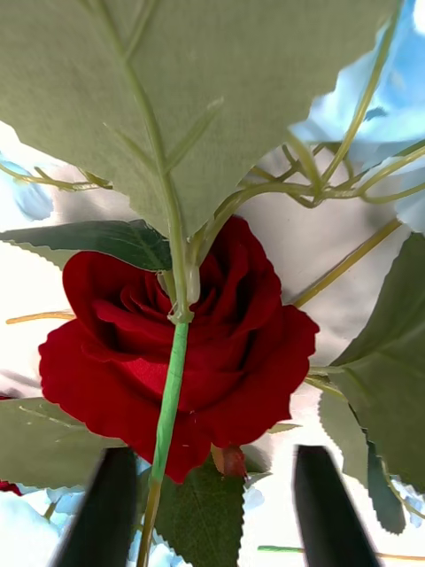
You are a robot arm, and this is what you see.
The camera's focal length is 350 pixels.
(1) Out of the surface at (181, 353) and the surface at (63, 424), which one is the farther away? Format: JSON
Solution: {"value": "surface at (63, 424)"}
(2) I'd like the distance from the camera to the surface at (293, 219). Answer in centimetres. Round it. Format: JSON
Solution: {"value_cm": 13}
(3) Quick one: the surface at (59, 169) nearer the lens than the surface at (192, 333)? Format: JSON
Solution: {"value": false}
(4) The surface at (144, 287) or the surface at (38, 203), which one's closer? Format: JSON
Solution: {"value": "surface at (144, 287)"}
